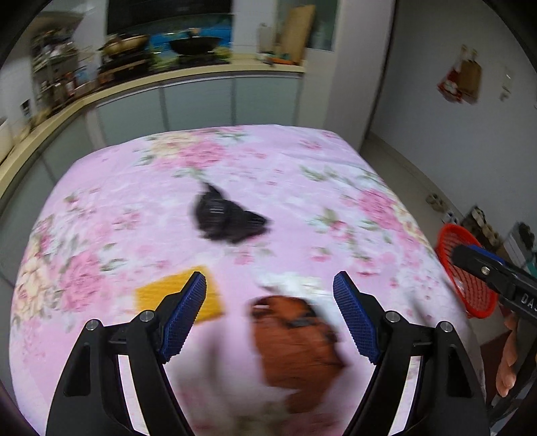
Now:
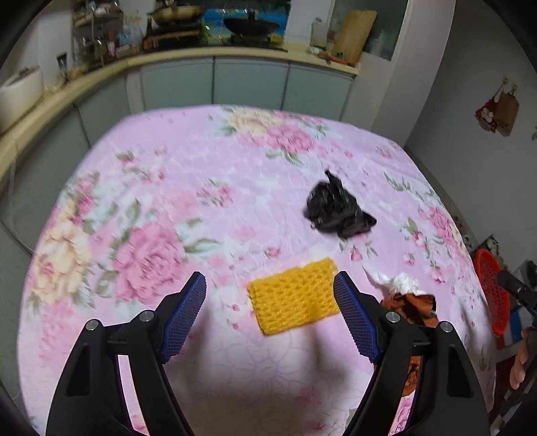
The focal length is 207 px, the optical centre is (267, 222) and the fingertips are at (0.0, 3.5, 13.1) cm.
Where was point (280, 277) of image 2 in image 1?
[154, 284]
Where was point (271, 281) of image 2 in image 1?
[146, 288]
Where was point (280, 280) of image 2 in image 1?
[153, 287]
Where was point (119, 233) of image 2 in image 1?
[64, 261]
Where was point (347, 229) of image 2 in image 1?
[232, 234]
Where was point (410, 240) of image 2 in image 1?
[325, 232]
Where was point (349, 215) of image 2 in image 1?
[224, 221]
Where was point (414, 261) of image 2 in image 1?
[328, 255]
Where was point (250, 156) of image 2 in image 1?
[160, 179]
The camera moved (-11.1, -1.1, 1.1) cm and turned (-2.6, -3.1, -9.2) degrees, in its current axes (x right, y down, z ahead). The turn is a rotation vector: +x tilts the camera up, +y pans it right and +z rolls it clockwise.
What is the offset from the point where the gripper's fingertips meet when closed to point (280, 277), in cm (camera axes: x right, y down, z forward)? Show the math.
In image 1: (154, 284)
Lens distortion: too large to triangulate
Depth ≈ 16.0 cm
Right of the camera = (x - centre x) × depth / focal length = (280 - 267) × 16.0 / 207 = 1.0 cm
Down from the camera = (y - centre y) × depth / focal length = (277 - 222) × 16.0 / 207 = 4.3 cm
From the fingertips = (right, down, depth) - fingertips = (1.0, 4.3, 16.0) - (0.0, 3.5, 13.1) = (1.0, 0.8, 2.9) cm
If I closed now, would that point be between the fingertips? no
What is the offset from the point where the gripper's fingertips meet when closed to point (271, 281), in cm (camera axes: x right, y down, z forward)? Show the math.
In image 1: (146, 288)
Lens distortion: too large to triangulate
Depth ≈ 15.6 cm
Right of the camera = (x - centre x) × depth / focal length = (271 - 267) × 15.6 / 207 = 0.3 cm
Down from the camera = (y - centre y) × depth / focal length = (281 - 222) × 15.6 / 207 = 4.4 cm
From the fingertips = (right, down, depth) - fingertips = (0.3, 4.4, 15.6) - (0.0, 3.5, 13.1) = (0.3, 0.9, 2.5) cm
If I closed now, would that point be between the fingertips? no
